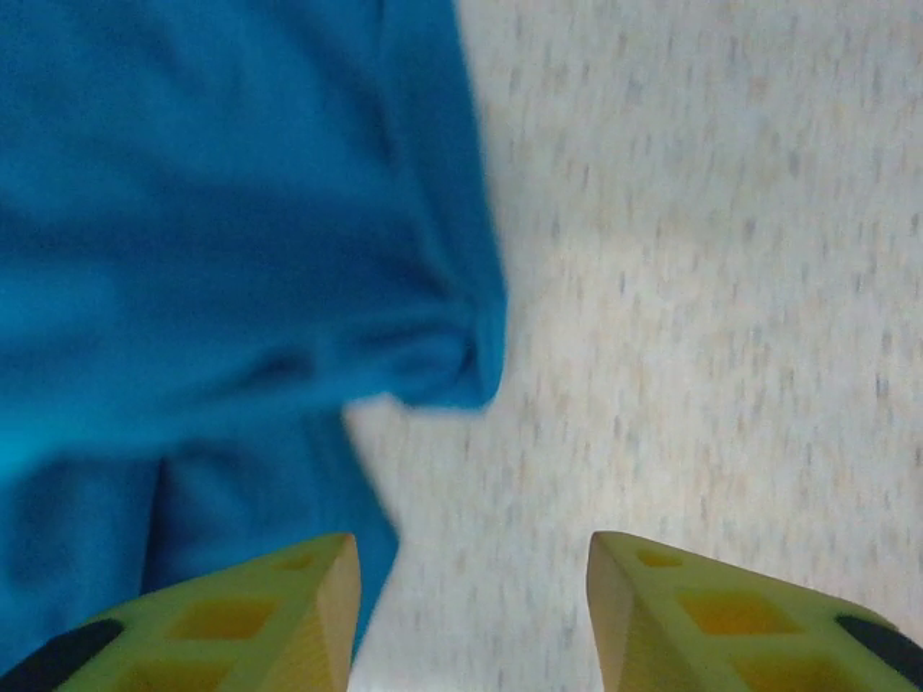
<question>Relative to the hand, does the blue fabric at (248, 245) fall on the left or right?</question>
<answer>left</answer>
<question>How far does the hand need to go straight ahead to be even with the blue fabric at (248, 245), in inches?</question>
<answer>3.9</answer>
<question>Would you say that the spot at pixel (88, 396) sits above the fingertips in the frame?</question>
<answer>yes</answer>
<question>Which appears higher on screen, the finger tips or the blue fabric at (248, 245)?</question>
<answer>the blue fabric at (248, 245)</answer>
